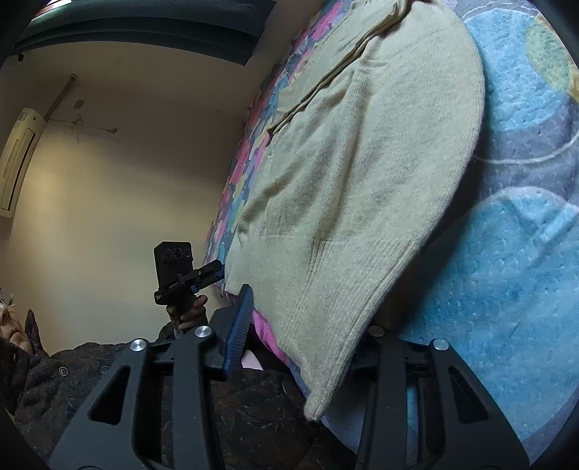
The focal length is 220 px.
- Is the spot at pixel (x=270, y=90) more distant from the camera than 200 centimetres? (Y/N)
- N
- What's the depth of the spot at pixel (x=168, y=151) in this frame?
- 119.9 centimetres
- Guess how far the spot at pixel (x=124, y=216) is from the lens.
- 111.7 centimetres
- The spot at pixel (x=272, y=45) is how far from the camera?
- 74.0 centimetres
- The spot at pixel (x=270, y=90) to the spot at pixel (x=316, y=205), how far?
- 80.2 centimetres
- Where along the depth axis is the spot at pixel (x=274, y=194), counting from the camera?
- 27.2 centimetres
